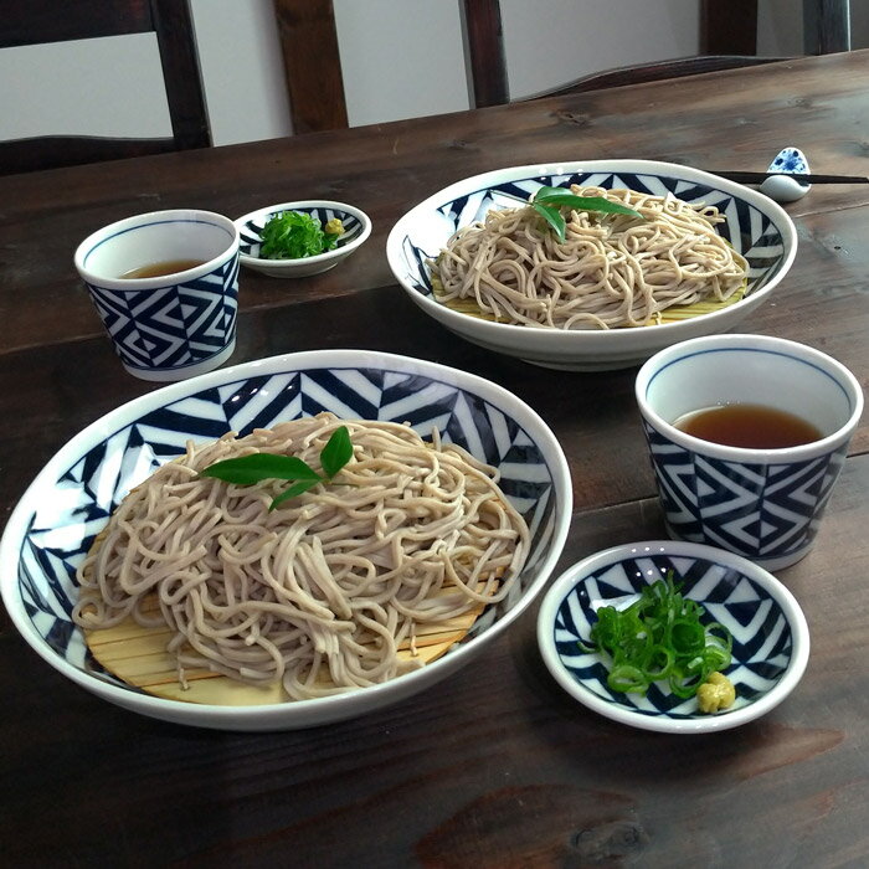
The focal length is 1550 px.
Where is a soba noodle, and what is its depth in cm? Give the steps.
Pixel: (304, 559)
Opposite edges: (81, 585), (524, 529)
Span in the image = √((524 − 81)² + (585 − 529)²) = 447 px
True span ≈ 16.6 cm
Depth = focal length × true span / span in the image = 1550 × 16.6 / 447 = 57.6 cm
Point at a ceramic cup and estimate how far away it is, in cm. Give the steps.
Pixel: (745, 476)
Opposite edges: (730, 334), (767, 567)
Span in the image = √((767 − 730)² + (567 − 334)²) = 236 px
True span ≈ 9.0 cm
Depth = focal length × true span / span in the image = 1550 × 9.0 / 236 = 59.1 cm
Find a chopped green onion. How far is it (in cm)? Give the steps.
Pixel: (659, 642)
Opposite edges: (579, 642), (731, 647)
Span in the image = √((731 − 579)² + (647 − 642)²) = 152 px
True span ≈ 5.4 cm
Depth = focal length × true span / span in the image = 1550 × 5.4 / 152 = 55.1 cm
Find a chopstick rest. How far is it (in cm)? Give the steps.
Pixel: (782, 180)
Opposite edges: (777, 201), (797, 148)
Span in the image = √((797 − 777)² + (201 − 148)²) = 57 px
True span ≈ 3.2 cm
Depth = focal length × true span / span in the image = 1550 × 3.2 / 57 = 87.0 cm
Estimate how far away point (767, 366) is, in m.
0.627
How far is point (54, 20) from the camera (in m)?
1.060
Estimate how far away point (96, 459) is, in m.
0.631
